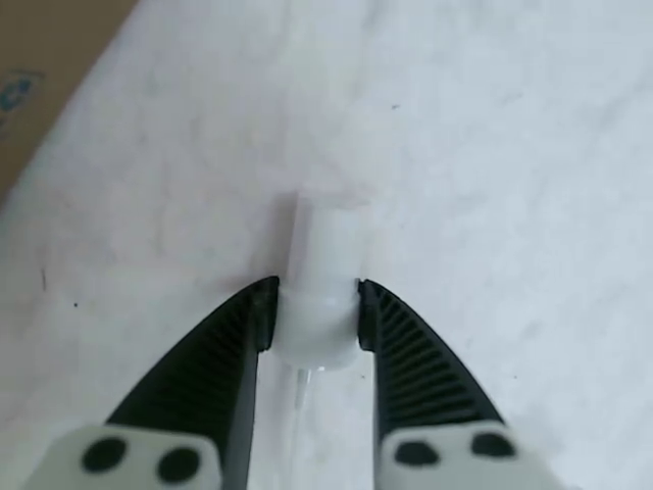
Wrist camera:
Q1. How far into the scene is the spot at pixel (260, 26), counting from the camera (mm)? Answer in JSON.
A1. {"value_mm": 122}

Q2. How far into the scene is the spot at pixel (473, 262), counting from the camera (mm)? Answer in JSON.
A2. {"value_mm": 141}

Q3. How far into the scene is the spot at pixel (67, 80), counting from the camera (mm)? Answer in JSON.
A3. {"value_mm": 121}

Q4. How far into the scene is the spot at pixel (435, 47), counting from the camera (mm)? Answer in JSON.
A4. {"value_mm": 126}

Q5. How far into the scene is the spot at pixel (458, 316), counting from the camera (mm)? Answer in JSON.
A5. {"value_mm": 144}

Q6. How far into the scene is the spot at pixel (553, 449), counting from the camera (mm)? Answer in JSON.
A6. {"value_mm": 158}

